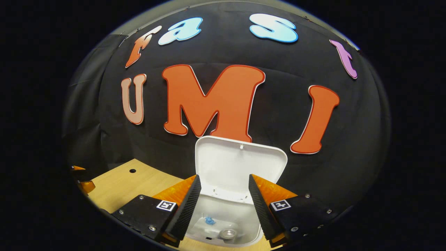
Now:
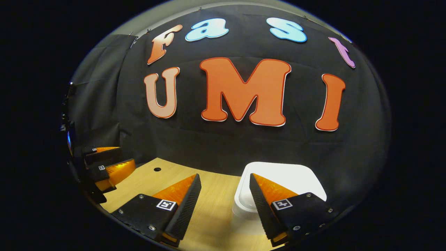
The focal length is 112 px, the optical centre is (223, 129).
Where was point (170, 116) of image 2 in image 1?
[140, 124]
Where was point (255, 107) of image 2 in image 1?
[216, 124]
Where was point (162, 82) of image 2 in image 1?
[133, 88]
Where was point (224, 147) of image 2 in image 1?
[188, 160]
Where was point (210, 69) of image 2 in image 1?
[171, 78]
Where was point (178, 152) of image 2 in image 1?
[150, 157]
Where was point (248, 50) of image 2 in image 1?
[215, 54]
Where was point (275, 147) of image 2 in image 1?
hidden
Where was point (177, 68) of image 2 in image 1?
[144, 75]
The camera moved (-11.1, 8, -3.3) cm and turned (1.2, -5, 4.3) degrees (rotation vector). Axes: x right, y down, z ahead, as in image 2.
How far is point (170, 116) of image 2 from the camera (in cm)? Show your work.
In image 1: (140, 124)
Lens distortion: too large to triangulate
Depth ≈ 52.5 cm
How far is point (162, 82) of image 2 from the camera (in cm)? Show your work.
In image 1: (133, 88)
Lens distortion: too large to triangulate
Depth ≈ 45.1 cm
